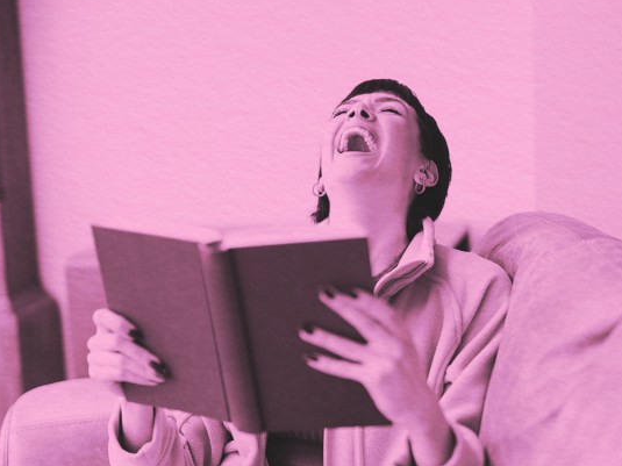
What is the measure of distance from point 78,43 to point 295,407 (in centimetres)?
187

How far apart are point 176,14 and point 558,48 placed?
121 cm

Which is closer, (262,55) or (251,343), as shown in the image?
(251,343)

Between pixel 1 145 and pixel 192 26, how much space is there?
2.31 ft

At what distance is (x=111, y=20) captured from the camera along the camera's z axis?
2150mm

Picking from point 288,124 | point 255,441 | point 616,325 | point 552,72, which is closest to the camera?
point 616,325

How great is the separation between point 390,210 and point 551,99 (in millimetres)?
681

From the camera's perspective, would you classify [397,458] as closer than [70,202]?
Yes

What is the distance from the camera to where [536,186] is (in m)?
1.56

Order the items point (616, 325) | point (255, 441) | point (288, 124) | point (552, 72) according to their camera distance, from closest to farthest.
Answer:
point (616, 325) < point (255, 441) < point (552, 72) < point (288, 124)

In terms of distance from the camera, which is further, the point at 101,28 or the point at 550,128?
the point at 101,28

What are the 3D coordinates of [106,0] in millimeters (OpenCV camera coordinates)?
(-672, -764, 2144)

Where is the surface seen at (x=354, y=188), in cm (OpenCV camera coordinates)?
(7, -7, 101)

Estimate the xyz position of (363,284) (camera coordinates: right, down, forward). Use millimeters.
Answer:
(52, 51, 647)

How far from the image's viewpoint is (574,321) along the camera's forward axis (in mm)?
707

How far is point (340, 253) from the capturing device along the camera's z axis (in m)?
0.63

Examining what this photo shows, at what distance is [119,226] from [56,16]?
5.78 feet

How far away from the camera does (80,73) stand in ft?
7.22

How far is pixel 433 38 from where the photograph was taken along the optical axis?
1.82 meters

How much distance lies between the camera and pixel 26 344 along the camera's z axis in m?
2.06

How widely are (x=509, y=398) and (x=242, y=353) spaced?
32 centimetres

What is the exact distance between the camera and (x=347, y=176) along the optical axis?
100cm

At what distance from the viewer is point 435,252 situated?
103 centimetres
